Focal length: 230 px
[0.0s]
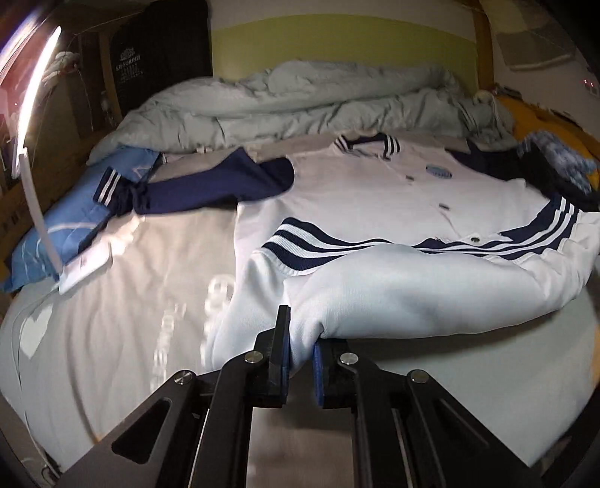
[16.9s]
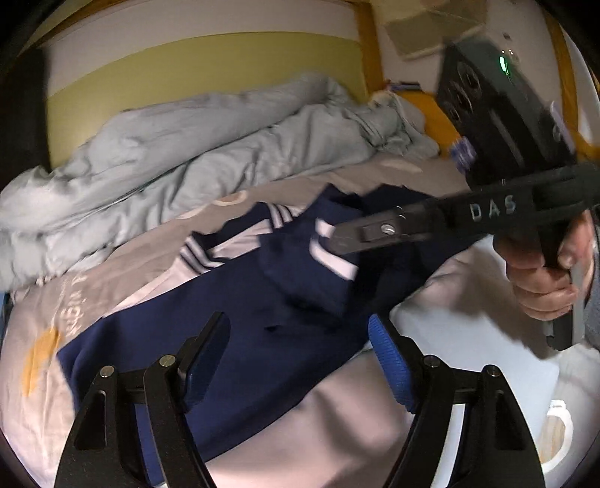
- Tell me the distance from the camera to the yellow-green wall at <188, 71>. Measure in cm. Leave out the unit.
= 55.0
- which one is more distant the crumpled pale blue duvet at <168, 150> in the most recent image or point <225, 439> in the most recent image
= crumpled pale blue duvet at <168, 150> in the most recent image
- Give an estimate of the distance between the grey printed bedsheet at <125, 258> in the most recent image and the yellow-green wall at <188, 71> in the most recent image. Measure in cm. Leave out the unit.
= 69.1
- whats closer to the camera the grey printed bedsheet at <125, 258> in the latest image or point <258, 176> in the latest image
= grey printed bedsheet at <125, 258> in the latest image
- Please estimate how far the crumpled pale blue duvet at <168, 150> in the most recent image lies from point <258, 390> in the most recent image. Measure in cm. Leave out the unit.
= 43.4
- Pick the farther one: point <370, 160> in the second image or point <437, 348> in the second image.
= point <370, 160> in the second image
